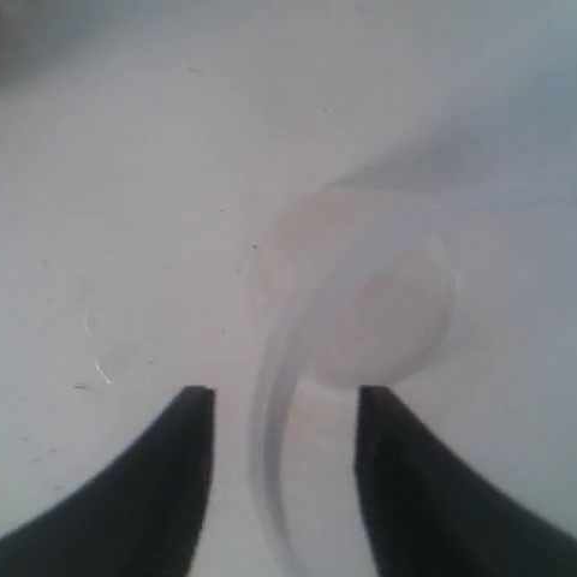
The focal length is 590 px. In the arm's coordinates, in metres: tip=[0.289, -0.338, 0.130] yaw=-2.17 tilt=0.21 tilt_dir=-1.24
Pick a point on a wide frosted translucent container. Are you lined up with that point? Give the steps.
Wide frosted translucent container: at (374, 313)
Going straight down, the gripper lands at: (241, 284)
Error right in the picture ≈ 0.055 m
Error up in the picture ≈ -0.013 m
Picture right, in the arm's axes = (cos(yaw), sin(yaw)) = (cos(-2.17), sin(-2.17)) = (-0.564, -0.826)
Picture up, in the arm's axes = (-sin(yaw), cos(yaw)) = (0.826, -0.564)
Move = error right × picture right + error up × picture up = 0.055 × (-0.564, -0.826) + (-0.013) × (0.826, -0.564) = (-0.042, -0.038) m
Goal = tip + move = (0.289, -0.338) + (-0.042, -0.038) = (0.247, -0.376) m
Length of the move = √((-0.042)² + (-0.038)²) = 0.057 m
Lined up (within 0.02 m)? 0.057 ≥ 0.02, so no
